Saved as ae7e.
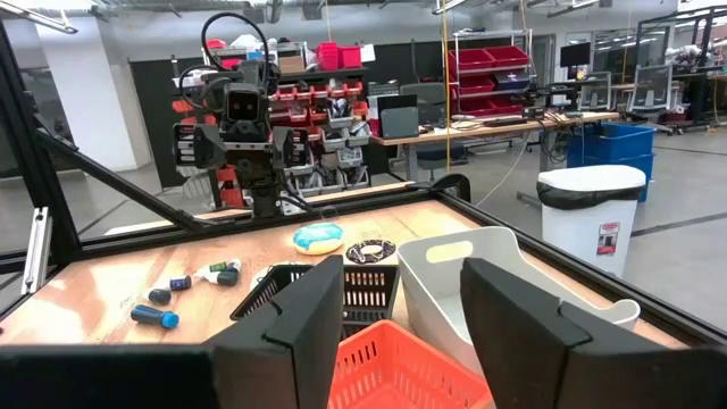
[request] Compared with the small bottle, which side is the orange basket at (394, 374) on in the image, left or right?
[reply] right
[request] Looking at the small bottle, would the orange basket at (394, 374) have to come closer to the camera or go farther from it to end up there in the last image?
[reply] farther
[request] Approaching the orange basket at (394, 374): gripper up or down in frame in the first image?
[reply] down
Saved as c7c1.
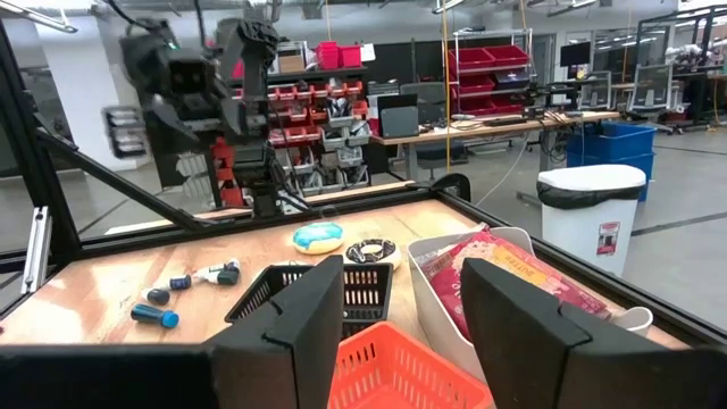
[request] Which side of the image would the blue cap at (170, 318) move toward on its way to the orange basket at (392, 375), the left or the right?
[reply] right
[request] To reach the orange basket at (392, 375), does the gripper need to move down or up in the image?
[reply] down
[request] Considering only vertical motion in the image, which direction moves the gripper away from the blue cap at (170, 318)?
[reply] up
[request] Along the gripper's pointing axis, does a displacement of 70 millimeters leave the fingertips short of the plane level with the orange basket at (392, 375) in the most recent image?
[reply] Yes.
